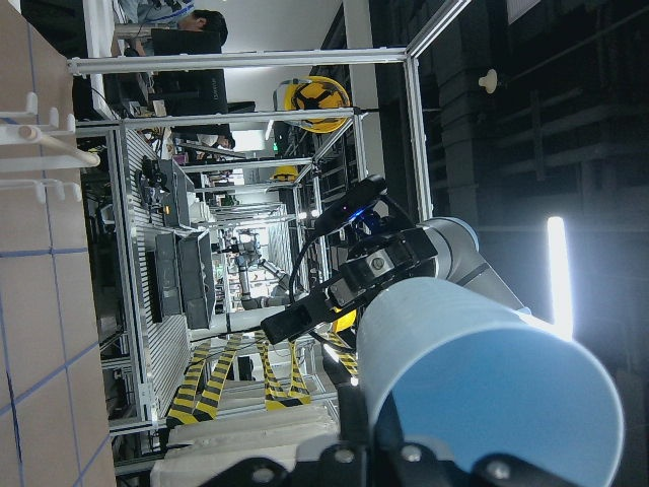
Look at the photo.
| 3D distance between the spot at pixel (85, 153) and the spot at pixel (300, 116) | 118.9 centimetres. |
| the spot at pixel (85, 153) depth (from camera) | 68.2 centimetres. |
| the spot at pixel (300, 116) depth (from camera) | 178.8 centimetres. |
